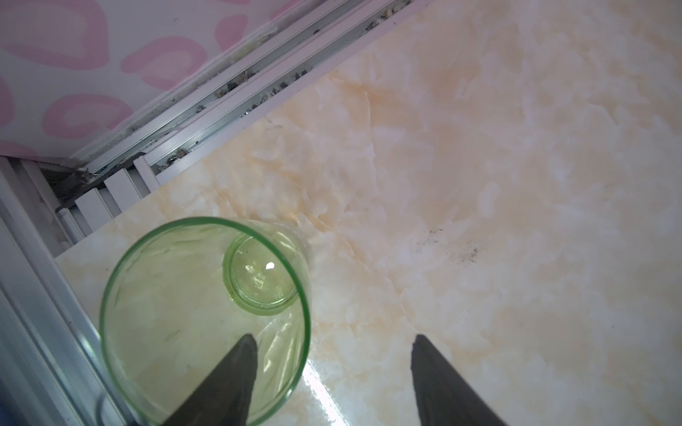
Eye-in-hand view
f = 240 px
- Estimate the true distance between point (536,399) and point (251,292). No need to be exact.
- 23 centimetres.
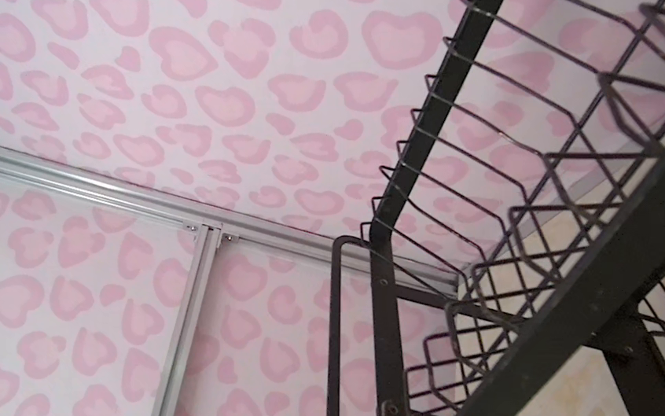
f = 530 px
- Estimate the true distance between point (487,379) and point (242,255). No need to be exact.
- 66 centimetres.
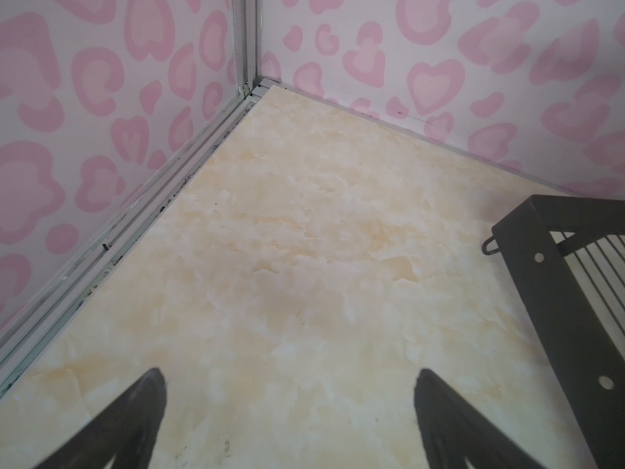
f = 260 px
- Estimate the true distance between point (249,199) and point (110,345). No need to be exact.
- 19 centimetres.
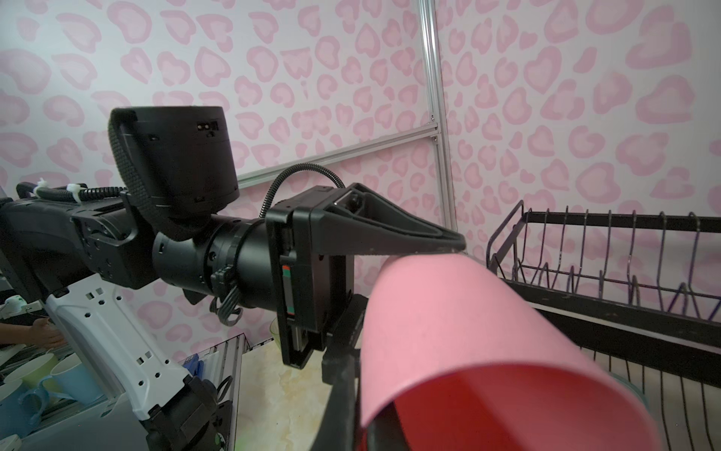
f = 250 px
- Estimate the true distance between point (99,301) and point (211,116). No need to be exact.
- 35 centimetres.
